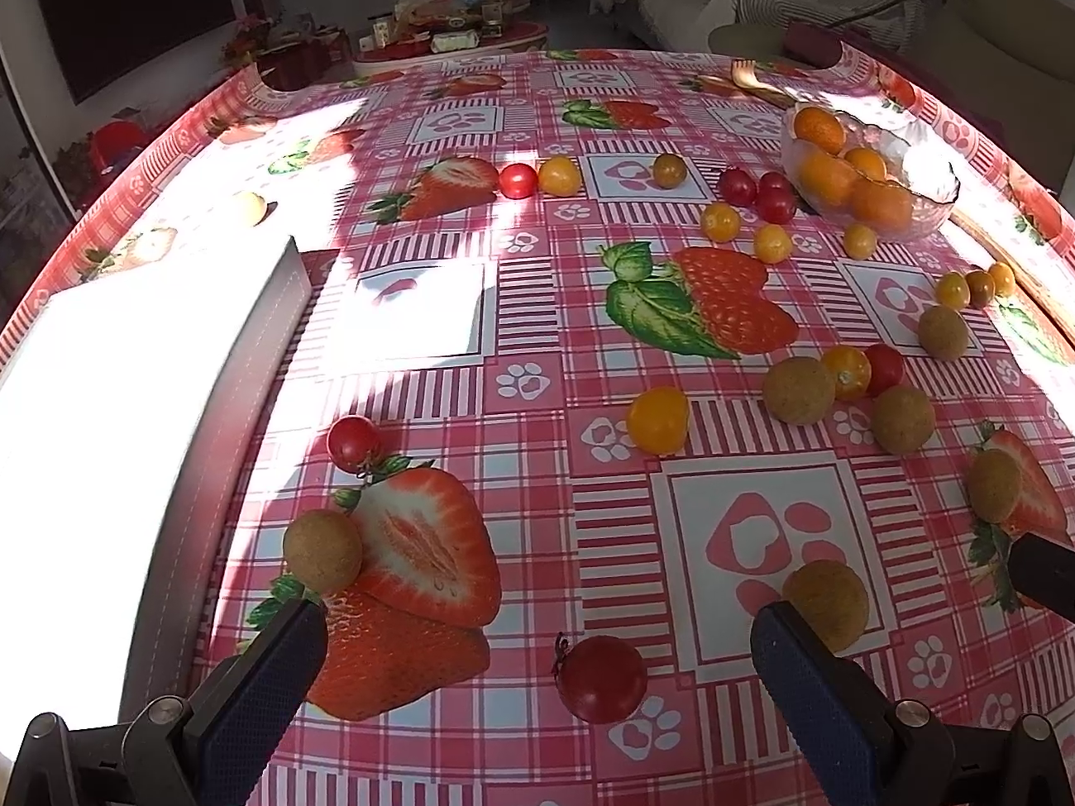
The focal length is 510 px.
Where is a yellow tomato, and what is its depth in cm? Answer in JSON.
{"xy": [656, 415], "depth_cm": 15.6}
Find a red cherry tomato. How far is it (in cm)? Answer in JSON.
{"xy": [602, 672], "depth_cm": 12.0}
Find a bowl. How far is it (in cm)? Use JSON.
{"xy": [905, 206], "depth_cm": 19.6}
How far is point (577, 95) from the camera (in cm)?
37.3
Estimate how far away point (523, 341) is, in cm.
20.0
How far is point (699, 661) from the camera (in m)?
0.130
